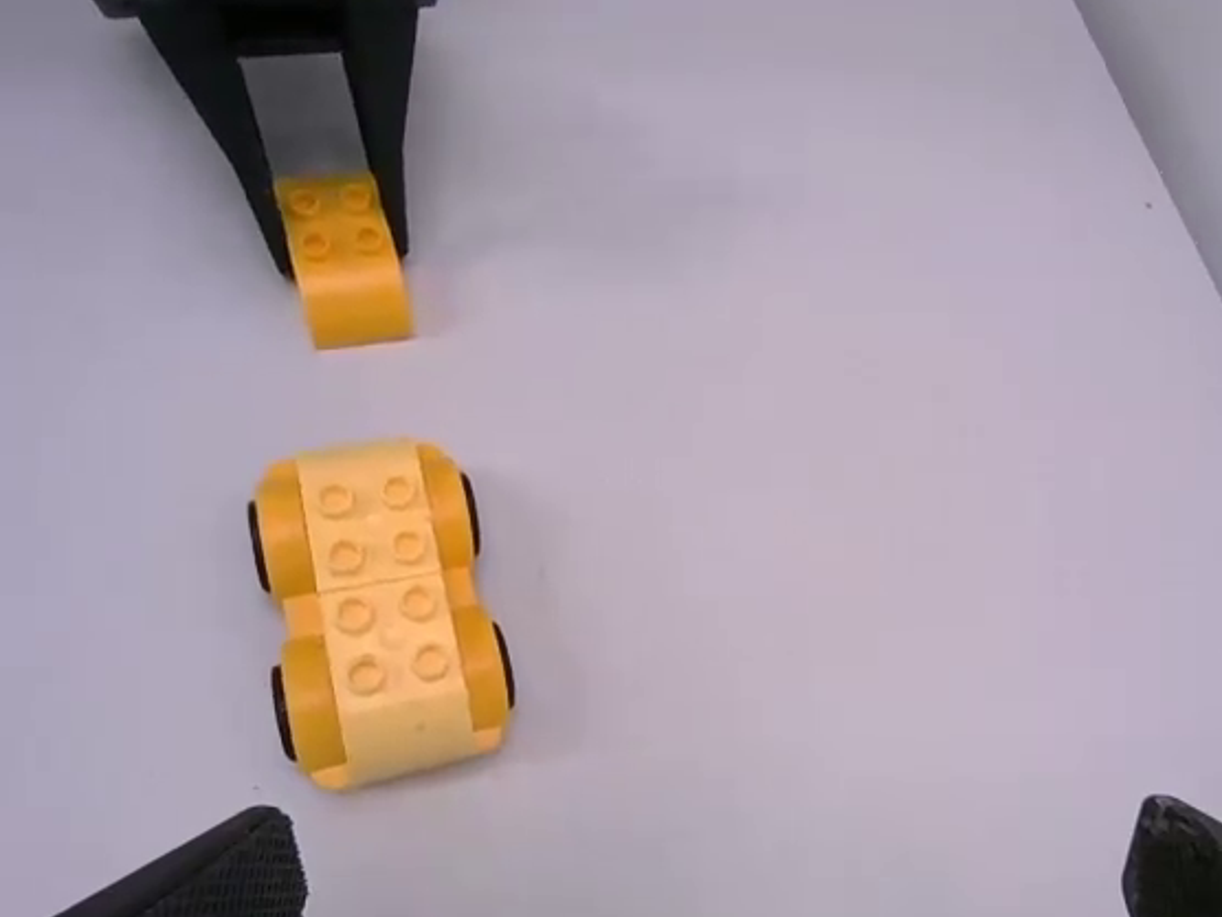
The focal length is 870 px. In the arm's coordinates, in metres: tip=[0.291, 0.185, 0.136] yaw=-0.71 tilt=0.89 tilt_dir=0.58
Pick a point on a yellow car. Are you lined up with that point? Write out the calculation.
Yellow car: pixel (392, 678)
Where the gripper would land, going straight down: (518, 876)
Error right in the image ~ -0.040 m
Error up in the image ~ 0.046 m
Image right, in the arm's axes = (cos(yaw), sin(yaw)) = (cos(-0.71), sin(-0.71)) = (0.758, -0.652)
Image up, in the arm's axes = (-sin(yaw), cos(yaw)) = (0.652, 0.758)
Move = error right * image right + error up * image up = -0.040 * (0.758, -0.652) + 0.046 * (0.652, 0.758) = (0.000, 0.061) m
New position = tip + move = (0.291, 0.185) + (0.000, 0.061) = (0.291, 0.246) m
Distance to move = sqrt(0.000**2 + 0.061**2) = 0.061 m
Lined up (within 0.02 m)? 0.061 >= 0.02, so no
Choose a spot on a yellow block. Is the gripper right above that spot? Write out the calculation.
Yellow block: pixel (348, 273)
Where the gripper would land, going straight down: (518, 876)
Error right in the image ~ -0.070 m
Error up in the image ~ 0.177 m
Image right, in the arm's axes = (cos(yaw), sin(yaw)) = (cos(-0.71), sin(-0.71)) = (0.758, -0.652)
Image up, in the arm's axes = (-sin(yaw), cos(yaw)) = (0.652, 0.758)
Move = error right * image right + error up * image up = -0.070 * (0.758, -0.652) + 0.177 * (0.652, 0.758) = (0.062, 0.180) m
New position = tip + move = (0.291, 0.185) + (0.062, 0.180) = (0.353, 0.365) m
Distance to move = sqrt(0.062**2 + 0.180**2) = 0.190 m
Lined up (within 0.02 m)? 0.190 >= 0.02, so no
